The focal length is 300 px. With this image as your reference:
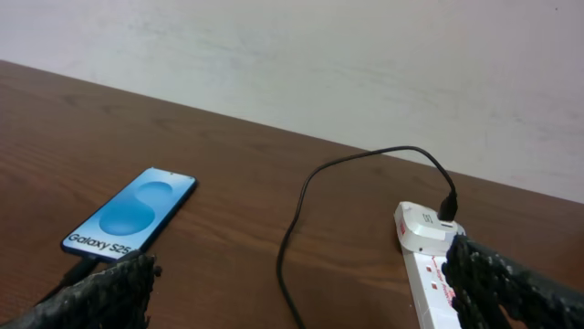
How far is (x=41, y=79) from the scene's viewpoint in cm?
64.0

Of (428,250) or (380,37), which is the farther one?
(380,37)

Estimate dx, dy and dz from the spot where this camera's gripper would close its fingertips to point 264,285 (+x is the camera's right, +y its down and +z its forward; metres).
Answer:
(-0.025, 0.088, 0.202)

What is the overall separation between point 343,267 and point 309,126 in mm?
350

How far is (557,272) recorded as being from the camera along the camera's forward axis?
0.396 meters

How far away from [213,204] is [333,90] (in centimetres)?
33.3

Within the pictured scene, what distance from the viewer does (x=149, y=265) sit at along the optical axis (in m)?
0.096

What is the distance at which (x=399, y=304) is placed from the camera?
0.305 metres

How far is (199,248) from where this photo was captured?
12.67 inches

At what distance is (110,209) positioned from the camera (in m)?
0.333

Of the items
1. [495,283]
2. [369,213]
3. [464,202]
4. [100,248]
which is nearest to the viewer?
[495,283]

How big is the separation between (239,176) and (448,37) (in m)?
0.429

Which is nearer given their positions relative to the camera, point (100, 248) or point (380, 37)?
point (100, 248)

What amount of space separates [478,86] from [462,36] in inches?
3.80

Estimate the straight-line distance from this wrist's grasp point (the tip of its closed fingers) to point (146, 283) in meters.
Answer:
0.045

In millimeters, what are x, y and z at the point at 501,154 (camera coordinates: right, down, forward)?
(422, -17, 584)

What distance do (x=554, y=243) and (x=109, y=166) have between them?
677 millimetres

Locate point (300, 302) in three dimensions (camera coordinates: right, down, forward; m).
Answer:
(0.011, 0.135, 0.287)

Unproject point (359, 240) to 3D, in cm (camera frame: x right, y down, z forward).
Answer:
(8.9, 9.9, 37.9)

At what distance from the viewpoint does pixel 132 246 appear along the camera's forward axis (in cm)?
29.7

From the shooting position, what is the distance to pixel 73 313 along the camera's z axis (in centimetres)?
6.3

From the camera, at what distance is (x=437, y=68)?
533mm

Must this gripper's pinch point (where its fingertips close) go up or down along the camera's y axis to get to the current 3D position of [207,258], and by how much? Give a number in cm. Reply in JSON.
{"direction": "down", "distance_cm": 6.5}

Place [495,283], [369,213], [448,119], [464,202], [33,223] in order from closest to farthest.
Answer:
[495,283]
[33,223]
[369,213]
[464,202]
[448,119]

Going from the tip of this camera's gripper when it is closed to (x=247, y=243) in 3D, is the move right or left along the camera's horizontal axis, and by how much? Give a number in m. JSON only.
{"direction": "left", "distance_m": 0.048}

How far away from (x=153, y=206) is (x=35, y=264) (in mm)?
116

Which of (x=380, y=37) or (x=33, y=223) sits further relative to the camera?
(x=380, y=37)
